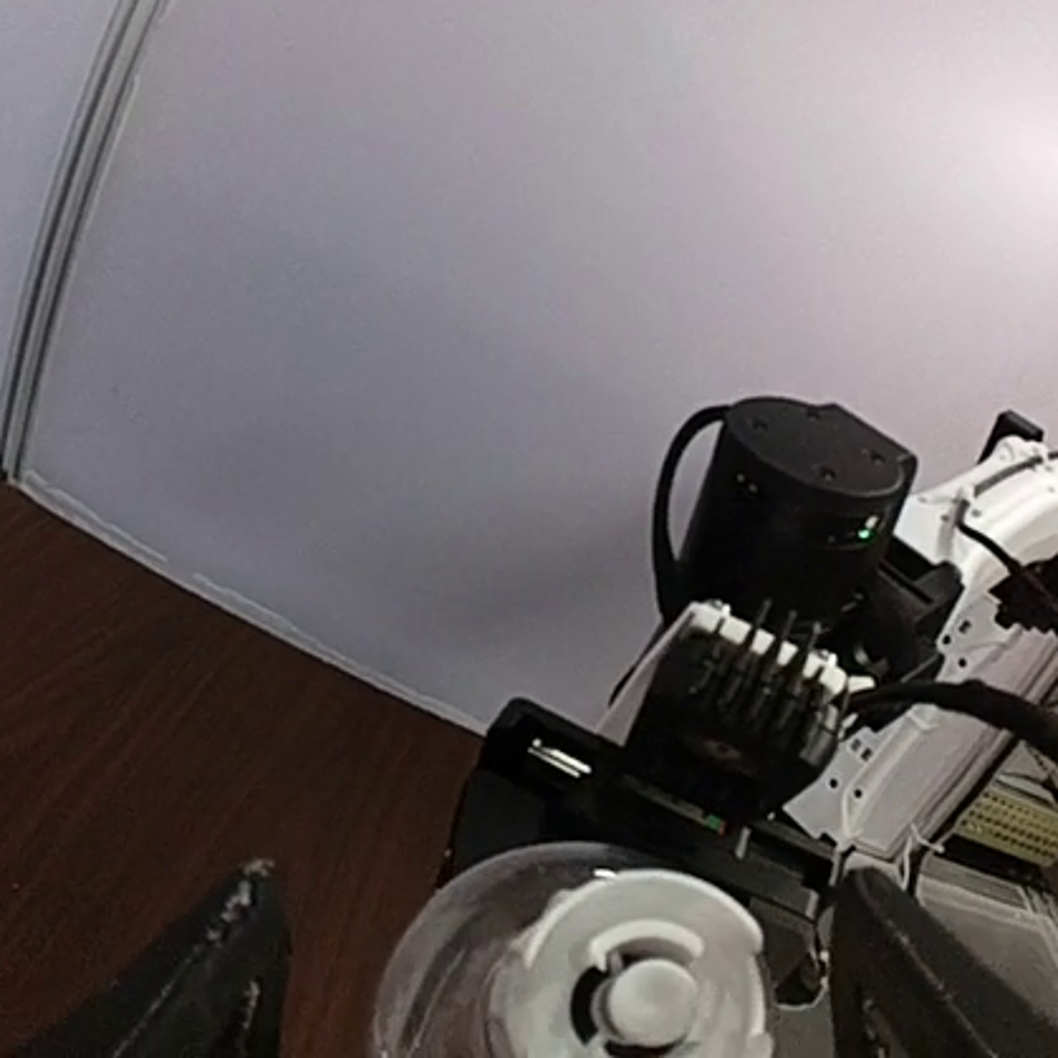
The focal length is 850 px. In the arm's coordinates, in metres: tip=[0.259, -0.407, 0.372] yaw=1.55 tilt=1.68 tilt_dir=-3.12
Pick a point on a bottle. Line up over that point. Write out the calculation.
Bottle: pixel (564, 950)
Going straight down, the gripper lands at: (559, 918)
Offset right in the picture ≈ 0.000 m
Offset up in the picture ≈ -0.006 m
Picture right, in the arm's axes = (cos(yaw), sin(yaw)) = (cos(1.55), sin(1.55)) = (0.021, 1.000)
Picture up, in the arm's axes = (-sin(yaw), cos(yaw)) = (-1.000, 0.021)
Move = offset right · picture right + offset up · picture up = 0.000 · (0.021, 1.000) + (-0.006) · (-1.000, 0.021) = (0.006, 0.000) m
Target = tip + move = (0.259, -0.407) + (0.006, 0.000) = (0.265, -0.407) m
Length of the move = √(0.006² + 0.000²) = 0.006 m
Already lined up (within 0.02 m)? 0.006 < 0.02, so yes
